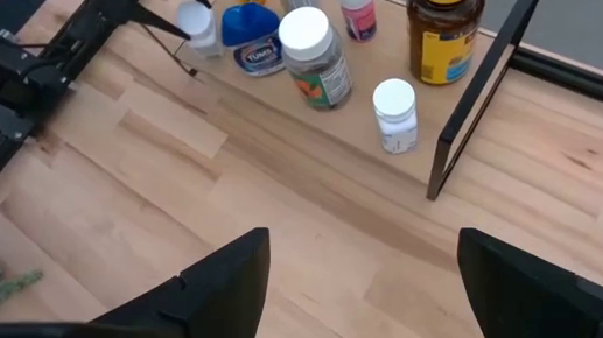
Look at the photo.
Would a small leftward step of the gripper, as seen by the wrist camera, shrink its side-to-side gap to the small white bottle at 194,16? Yes.
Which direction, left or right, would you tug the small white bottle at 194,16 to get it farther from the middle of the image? Left.
